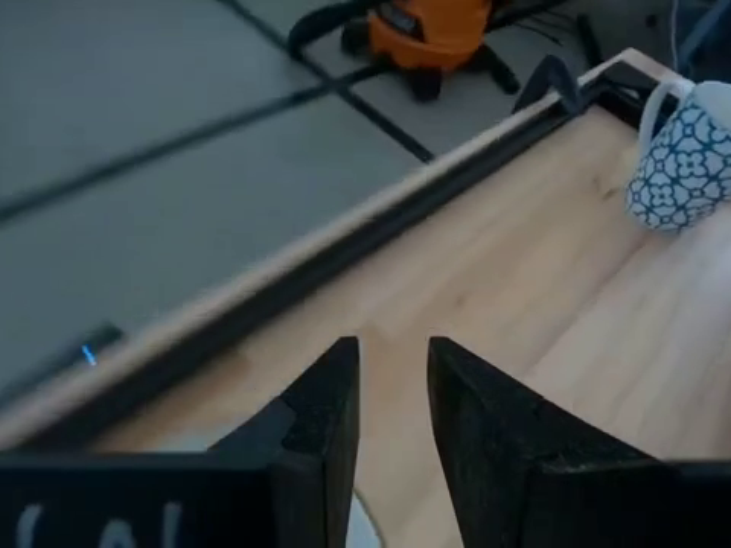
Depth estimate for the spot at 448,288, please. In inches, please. 13.9 inches.
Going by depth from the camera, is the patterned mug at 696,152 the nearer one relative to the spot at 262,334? Nope.
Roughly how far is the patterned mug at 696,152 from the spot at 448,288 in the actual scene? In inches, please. 8.8 inches.
